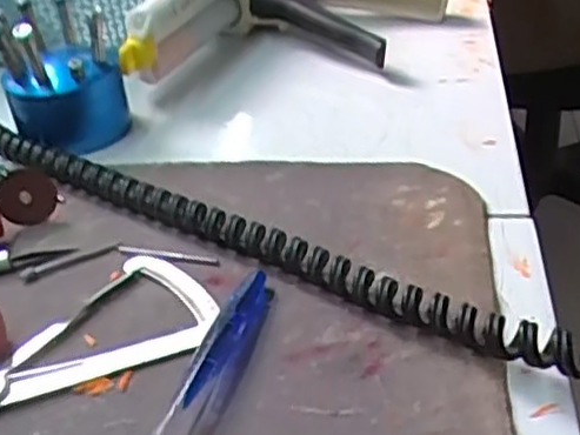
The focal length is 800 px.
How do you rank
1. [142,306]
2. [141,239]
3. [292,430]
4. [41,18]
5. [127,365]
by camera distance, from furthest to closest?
[41,18] → [141,239] → [142,306] → [127,365] → [292,430]

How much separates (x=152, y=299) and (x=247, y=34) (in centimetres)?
25.6

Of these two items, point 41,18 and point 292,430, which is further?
point 41,18

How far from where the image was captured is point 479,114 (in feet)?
1.373

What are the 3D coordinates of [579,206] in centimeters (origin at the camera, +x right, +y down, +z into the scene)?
(55.3, -2.1, 151.2)

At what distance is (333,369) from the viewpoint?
26.6cm

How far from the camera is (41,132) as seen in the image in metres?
0.408

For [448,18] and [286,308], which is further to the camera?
[448,18]

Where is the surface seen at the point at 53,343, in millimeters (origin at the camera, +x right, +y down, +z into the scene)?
(-85, 45, 289)

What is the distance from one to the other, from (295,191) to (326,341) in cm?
9.1

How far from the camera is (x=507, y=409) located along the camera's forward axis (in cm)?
24.6

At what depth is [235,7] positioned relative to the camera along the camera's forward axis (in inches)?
19.87

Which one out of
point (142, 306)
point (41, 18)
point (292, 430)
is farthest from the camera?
point (41, 18)

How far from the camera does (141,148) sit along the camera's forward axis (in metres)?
0.408

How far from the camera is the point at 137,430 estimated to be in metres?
0.254

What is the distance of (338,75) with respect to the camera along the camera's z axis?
1.546 ft

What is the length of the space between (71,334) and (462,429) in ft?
0.471

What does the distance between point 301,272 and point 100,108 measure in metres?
0.165

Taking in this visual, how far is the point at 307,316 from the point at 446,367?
0.177 feet

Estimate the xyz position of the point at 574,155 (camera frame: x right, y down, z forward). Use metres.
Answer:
(0.585, -0.127, 1.626)

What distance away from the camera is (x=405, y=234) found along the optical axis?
321 mm

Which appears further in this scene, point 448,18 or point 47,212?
point 448,18
